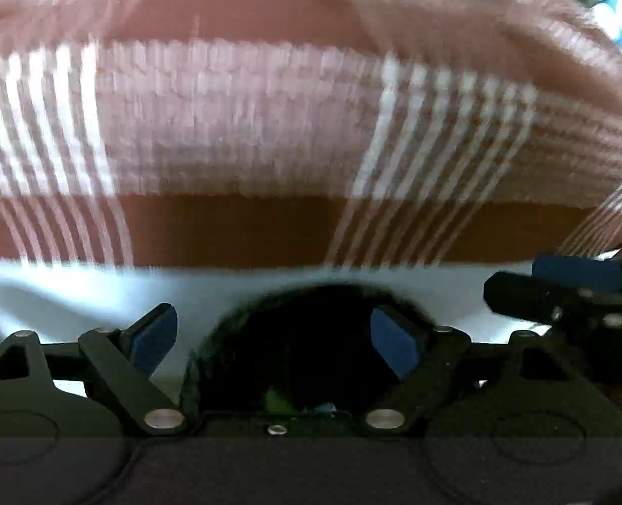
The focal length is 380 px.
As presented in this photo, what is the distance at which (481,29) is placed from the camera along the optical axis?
19.1 centimetres

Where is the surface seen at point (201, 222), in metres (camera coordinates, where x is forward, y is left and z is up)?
(0.202, 0.061, 0.016)

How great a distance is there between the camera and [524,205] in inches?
8.62

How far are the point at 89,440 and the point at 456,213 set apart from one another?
221mm

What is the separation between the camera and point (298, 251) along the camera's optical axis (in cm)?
23.7

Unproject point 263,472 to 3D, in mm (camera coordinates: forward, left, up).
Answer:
(50, 6, -34)

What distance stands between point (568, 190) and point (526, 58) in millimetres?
93

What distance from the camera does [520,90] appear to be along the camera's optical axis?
15.9 cm

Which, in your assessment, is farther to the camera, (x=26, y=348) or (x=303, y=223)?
(x=303, y=223)

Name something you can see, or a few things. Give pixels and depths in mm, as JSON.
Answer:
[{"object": "red-and-white plaid cloth", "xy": [239, 127], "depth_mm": 155}]

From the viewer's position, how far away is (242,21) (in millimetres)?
143

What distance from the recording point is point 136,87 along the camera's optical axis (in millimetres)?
132

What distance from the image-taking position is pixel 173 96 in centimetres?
13.8

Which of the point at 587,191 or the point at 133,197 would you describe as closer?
the point at 133,197

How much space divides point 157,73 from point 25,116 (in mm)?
69

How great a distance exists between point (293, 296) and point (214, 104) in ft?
0.818

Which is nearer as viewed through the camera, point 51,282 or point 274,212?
point 274,212

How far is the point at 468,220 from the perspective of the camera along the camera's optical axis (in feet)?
0.749
